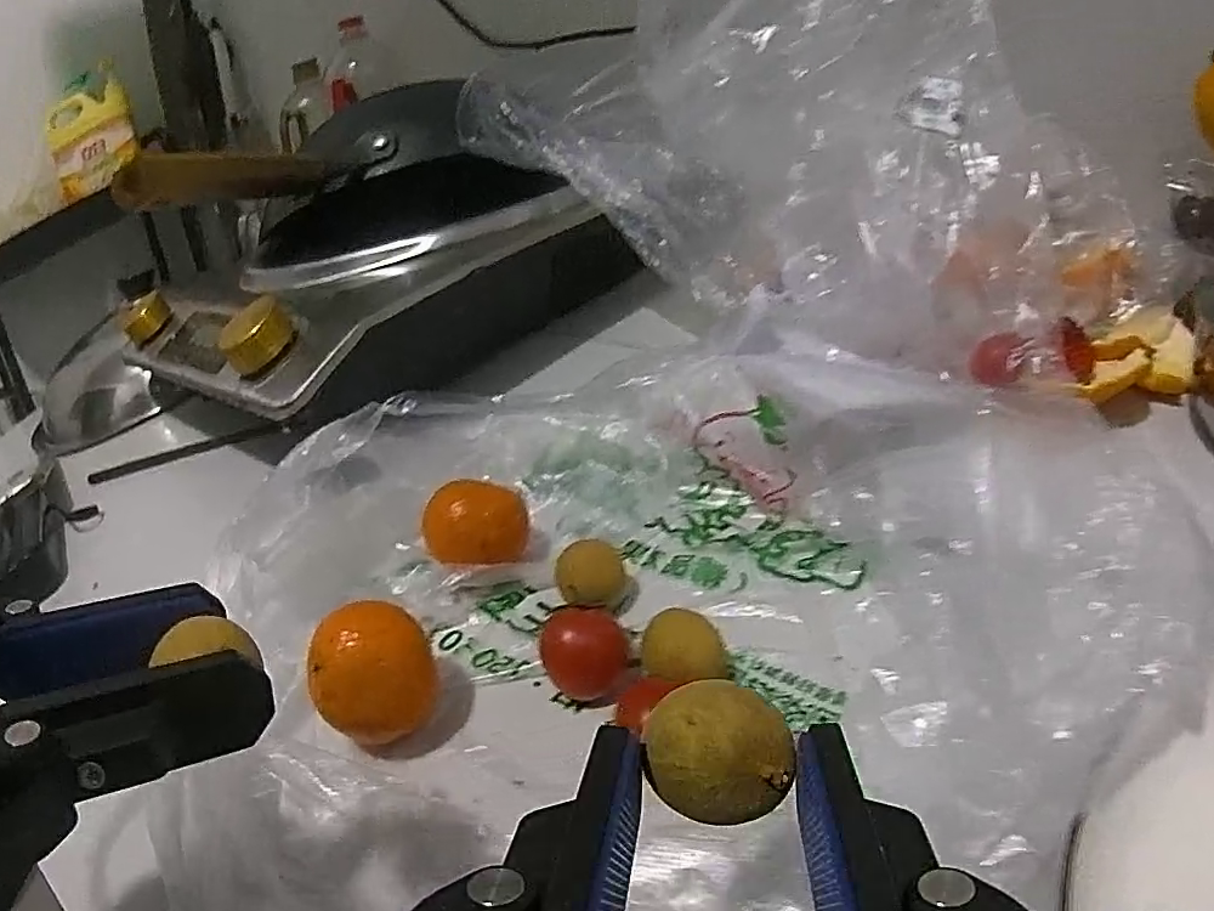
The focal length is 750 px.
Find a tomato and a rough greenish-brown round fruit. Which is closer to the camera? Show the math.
Tomato: at (582, 645), depth ~ 22.3 cm
Rough greenish-brown round fruit: at (716, 743), depth ~ 11.5 cm
Depths: 11.5 < 22.3
Closer to the camera: rough greenish-brown round fruit
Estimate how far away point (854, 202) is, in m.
0.32
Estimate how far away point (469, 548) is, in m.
0.26
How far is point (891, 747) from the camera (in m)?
0.20
